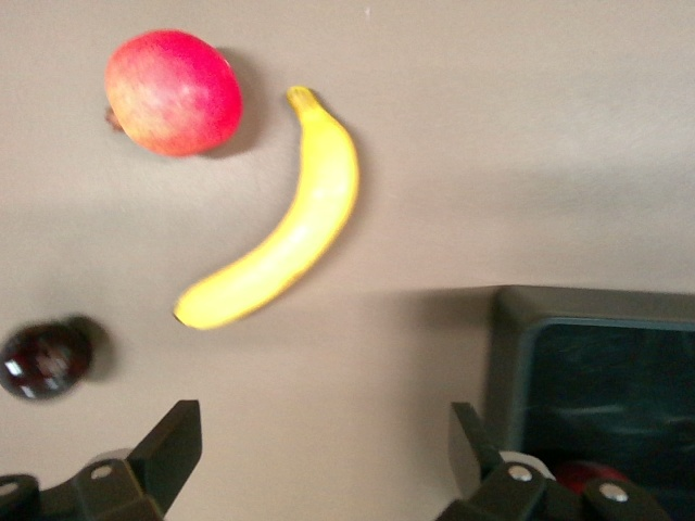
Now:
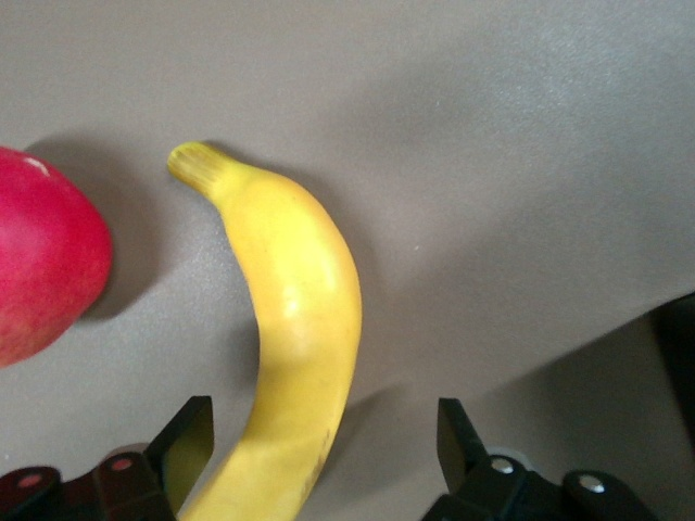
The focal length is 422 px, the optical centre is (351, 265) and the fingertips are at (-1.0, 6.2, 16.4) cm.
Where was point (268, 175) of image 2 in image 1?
[335, 122]
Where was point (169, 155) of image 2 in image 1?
[289, 88]
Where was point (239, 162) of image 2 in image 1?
[323, 109]
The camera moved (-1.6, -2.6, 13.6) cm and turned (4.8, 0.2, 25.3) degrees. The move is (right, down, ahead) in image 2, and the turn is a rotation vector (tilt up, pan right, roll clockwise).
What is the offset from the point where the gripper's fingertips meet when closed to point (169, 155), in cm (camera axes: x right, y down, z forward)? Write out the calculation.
Same point in image 1: (289, 88)
Lens distortion: small
Without the rotation = (289, 88) rotated by (-4.8, -0.2, -25.3) degrees = (229, 169)
Disparity in x = 229 - 169 = 60 px
Pixels from centre = 229 - 351 = -122 px
Depth = (focal length · move right - pixels from centre · move ahead) / disparity = (422 · (-1.6) - (-122) · 13.6) / 60 = (-675.2 - (-1659.2)) / 60 = 984 / 60 = 16.4 cm
Right of the camera = (x - centre x) · depth / focal length = (169 - 351) · 16.4 / 422 = -7.1 cm
Down from the camera = (y - centre y) · depth / focal length = (155 - 265) · 16.4 / 422 = -4.3 cm
From the fingertips = (right, down, depth) - fingertips = (-7.1, -4.3, 16.4) - (-1.0, 6.2, 16.4) = (-6.1, -10.5, 0.0) cm
Would closing now pinch that exact spot? no
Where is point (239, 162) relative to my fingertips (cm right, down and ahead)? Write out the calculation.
Same point in image 1: (323, 109)
Lens distortion: small
Without the rotation = (323, 109) rotated by (-4.8, -0.2, -25.3) degrees = (267, 173)
Disparity in x = 267 - 239 = 28 px
Pixels from centre = 267 - 351 = -84 px
Depth = (focal length · move right - pixels from centre · move ahead) / disparity = (422 · (-1.6) - (-84) · 13.6) / 28 = (-675.2 - (-1142.4)) / 28 = 467.2 / 28 = 16.7 cm
Right of the camera = (x - centre x) · depth / focal length = (239 - 351) · 16.7 / 422 = -4.4 cm
Down from the camera = (y - centre y) · depth / focal length = (162 - 265) · 16.7 / 422 = -4.1 cm
From the fingertips = (right, down, depth) - fingertips = (-4.4, -4.1, 16.7) - (-1.0, 6.2, 16.4) = (-3.4, -10.3, 0.3) cm
Would closing now pinch that exact spot? no
